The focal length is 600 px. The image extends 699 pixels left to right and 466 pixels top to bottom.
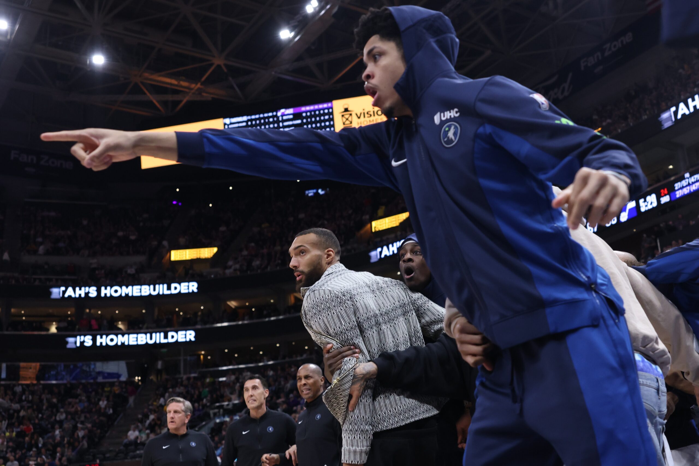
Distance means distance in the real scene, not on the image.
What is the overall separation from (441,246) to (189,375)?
25207mm

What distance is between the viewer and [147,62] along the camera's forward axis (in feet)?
72.7

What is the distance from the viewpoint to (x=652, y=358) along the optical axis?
210 centimetres

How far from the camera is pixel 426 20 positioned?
6.06ft

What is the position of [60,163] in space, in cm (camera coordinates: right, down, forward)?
(-1414, -342, 2948)

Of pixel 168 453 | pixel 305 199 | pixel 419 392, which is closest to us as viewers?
pixel 419 392

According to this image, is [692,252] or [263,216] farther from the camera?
[263,216]

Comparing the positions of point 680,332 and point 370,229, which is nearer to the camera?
point 680,332

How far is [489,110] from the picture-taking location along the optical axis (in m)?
1.53

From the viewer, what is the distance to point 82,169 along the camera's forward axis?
30312 mm

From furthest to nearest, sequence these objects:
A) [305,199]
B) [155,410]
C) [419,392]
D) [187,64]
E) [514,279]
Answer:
[305,199]
[187,64]
[155,410]
[419,392]
[514,279]

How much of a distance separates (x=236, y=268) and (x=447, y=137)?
27633 millimetres

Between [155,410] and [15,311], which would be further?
[15,311]

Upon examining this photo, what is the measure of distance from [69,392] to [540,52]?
22.6 m

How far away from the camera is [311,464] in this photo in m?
4.47

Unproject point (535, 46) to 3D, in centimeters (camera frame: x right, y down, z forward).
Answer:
(762, -764, 2469)

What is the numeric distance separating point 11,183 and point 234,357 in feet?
47.5

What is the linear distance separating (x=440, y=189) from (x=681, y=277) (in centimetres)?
161

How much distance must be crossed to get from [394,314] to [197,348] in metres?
27.5

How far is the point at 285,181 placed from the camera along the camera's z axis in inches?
1219

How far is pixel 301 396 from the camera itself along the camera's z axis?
18.4 metres

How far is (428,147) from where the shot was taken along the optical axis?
169 cm

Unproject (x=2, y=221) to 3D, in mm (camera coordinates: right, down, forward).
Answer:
(-16871, -571, 29312)
